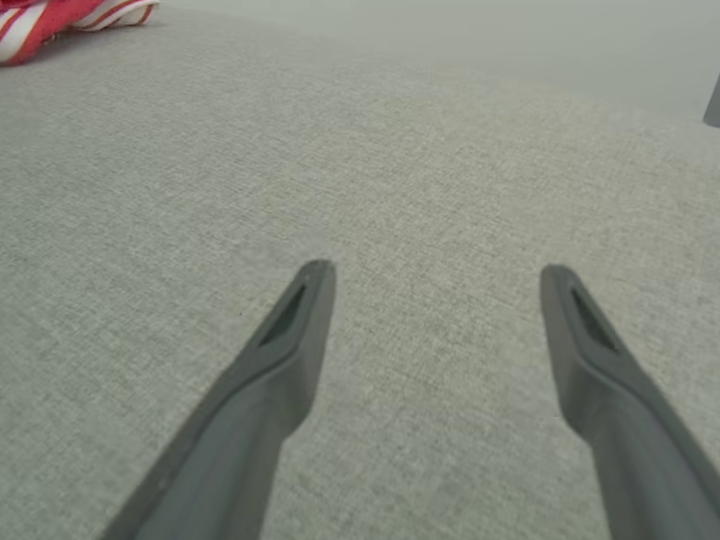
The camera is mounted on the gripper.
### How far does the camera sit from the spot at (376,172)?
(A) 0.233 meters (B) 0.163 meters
(A)

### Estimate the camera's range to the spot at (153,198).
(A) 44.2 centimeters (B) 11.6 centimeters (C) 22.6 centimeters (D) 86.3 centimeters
(C)

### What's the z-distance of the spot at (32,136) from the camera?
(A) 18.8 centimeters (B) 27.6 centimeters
(B)

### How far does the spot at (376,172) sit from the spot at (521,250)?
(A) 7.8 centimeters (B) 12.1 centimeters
(A)

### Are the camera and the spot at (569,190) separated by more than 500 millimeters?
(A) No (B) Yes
(A)

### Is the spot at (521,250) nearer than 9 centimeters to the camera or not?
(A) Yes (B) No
(B)

